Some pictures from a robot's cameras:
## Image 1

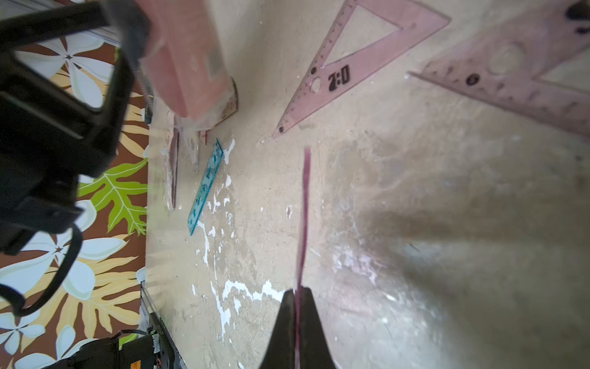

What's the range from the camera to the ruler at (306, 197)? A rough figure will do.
Around 15 centimeters.
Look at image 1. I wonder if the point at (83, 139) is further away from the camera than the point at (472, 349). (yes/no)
Yes.
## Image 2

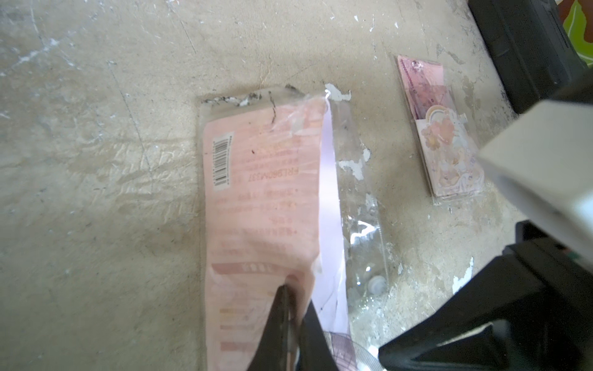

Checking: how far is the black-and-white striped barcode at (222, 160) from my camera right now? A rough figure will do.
Around 12 centimeters.
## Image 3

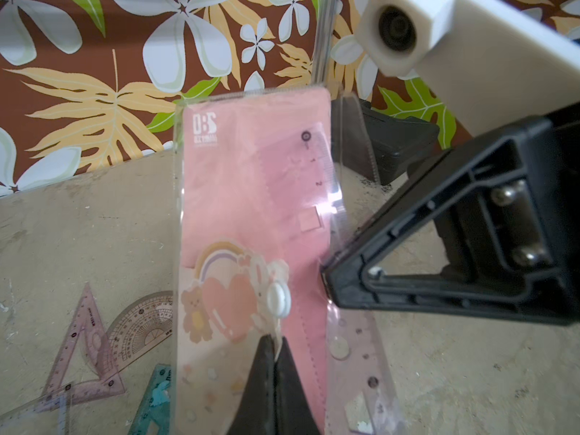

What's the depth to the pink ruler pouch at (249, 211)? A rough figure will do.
Around 11 centimeters.
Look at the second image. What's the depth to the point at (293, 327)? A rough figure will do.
Around 7 centimeters.
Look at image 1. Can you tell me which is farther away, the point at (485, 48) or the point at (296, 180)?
The point at (296, 180).
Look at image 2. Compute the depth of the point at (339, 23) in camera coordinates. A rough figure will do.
Around 22 centimeters.
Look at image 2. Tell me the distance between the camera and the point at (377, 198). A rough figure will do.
Around 19 centimeters.
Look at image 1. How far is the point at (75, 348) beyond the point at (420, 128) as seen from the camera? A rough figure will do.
Around 47 centimeters.
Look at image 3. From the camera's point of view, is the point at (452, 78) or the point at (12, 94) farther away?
The point at (12, 94).
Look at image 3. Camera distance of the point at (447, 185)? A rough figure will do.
Around 9 centimeters.
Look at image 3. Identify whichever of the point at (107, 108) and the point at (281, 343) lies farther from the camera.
The point at (107, 108).
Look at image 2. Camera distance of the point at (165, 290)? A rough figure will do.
Around 11 centimeters.
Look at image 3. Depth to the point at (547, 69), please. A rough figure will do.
Around 9 centimeters.
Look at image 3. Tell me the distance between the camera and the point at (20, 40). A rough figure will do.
Around 31 centimeters.
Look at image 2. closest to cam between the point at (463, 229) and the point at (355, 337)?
The point at (355, 337).
